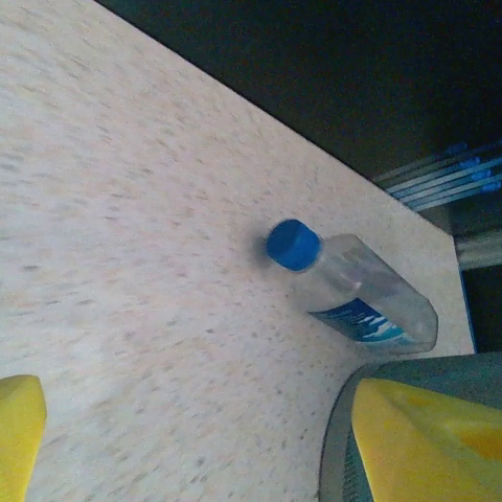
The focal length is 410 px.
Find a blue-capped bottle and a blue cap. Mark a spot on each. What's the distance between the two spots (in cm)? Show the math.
Blue-capped bottle: pixel (345, 287), depth ≈ 26.4 cm
Blue cap: pixel (292, 245), depth ≈ 25.5 cm
Offset across the image ≈ 4.6 cm
Depth offset = 26.4 - 25.5 = 0.9 cm
Total distance = √(offset across the image² + depth offset²) = √(4.6² + 0.9²) = 4.7 cm
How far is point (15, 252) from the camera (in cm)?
17.6
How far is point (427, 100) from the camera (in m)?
0.320
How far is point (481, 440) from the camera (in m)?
0.069
